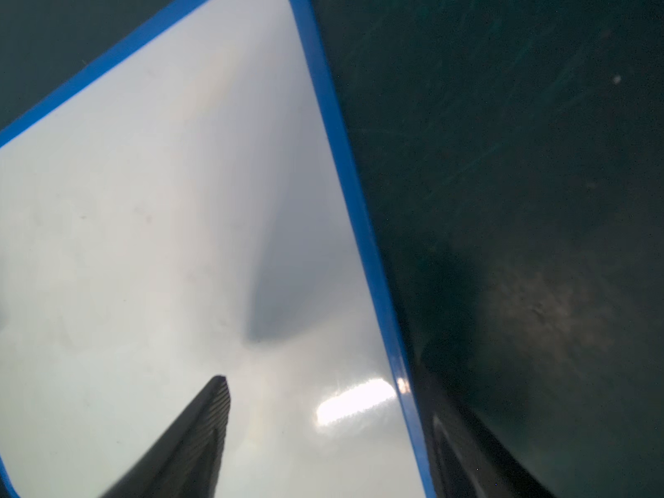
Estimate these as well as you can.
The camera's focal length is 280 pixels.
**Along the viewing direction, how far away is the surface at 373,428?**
Approximately 4.0 inches.

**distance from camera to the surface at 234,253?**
Approximately 3.9 inches.

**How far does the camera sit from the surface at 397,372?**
Approximately 3.7 inches.

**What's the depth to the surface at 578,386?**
Approximately 3.3 inches.

